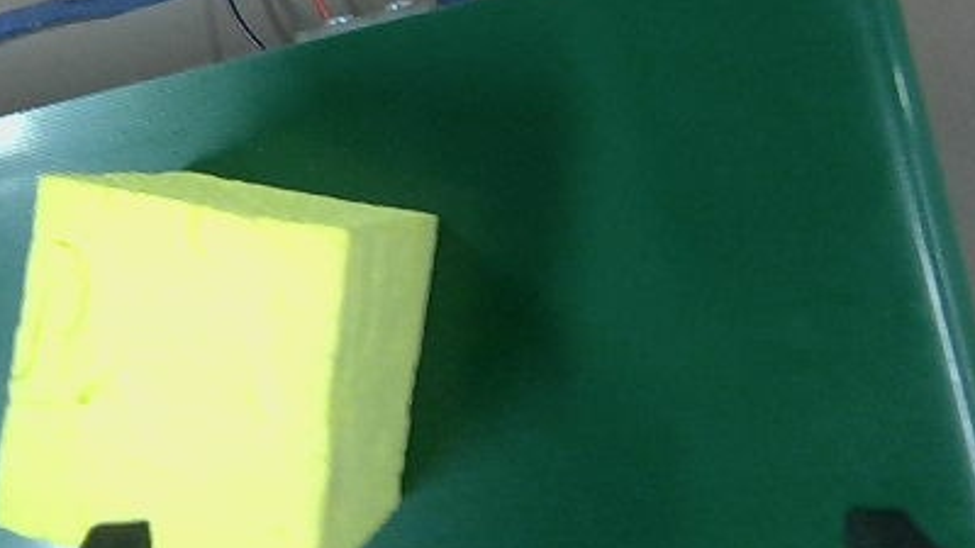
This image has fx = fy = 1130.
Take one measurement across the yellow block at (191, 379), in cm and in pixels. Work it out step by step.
True size ~ 7.8 cm
Endpoints: (16, 354), (409, 412)
Apparent size = sqrt((409 - 16)**2 + (412 - 354)**2) = 397 px
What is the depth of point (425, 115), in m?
0.24
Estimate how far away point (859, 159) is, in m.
0.22
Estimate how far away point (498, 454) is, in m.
0.23
